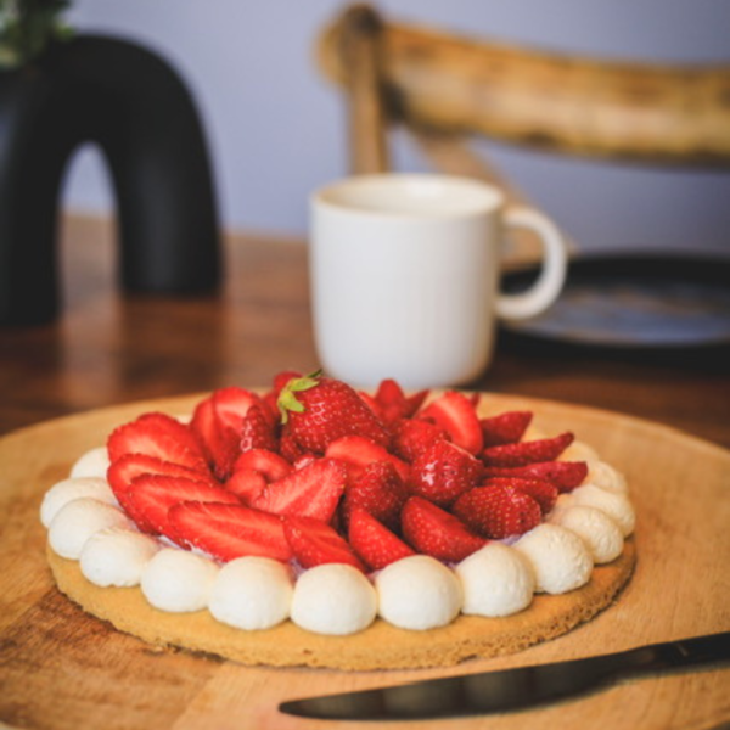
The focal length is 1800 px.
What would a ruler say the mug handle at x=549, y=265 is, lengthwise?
5.2 cm.
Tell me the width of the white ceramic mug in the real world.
10.3 cm.
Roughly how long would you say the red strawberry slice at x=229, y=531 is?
4.2 cm.
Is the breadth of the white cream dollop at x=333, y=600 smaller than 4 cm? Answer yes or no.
Yes.
